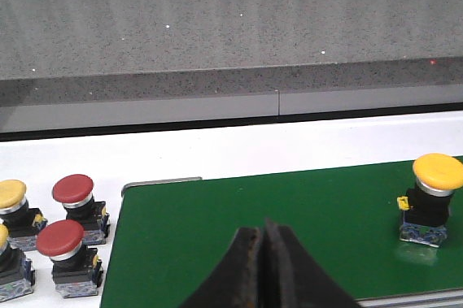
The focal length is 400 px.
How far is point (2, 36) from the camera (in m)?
0.619
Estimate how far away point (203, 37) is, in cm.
60.2
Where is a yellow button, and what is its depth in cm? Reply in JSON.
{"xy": [440, 171], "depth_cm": 30.9}
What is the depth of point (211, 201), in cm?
38.2
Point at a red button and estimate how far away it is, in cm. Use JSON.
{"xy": [73, 188], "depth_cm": 38.7}
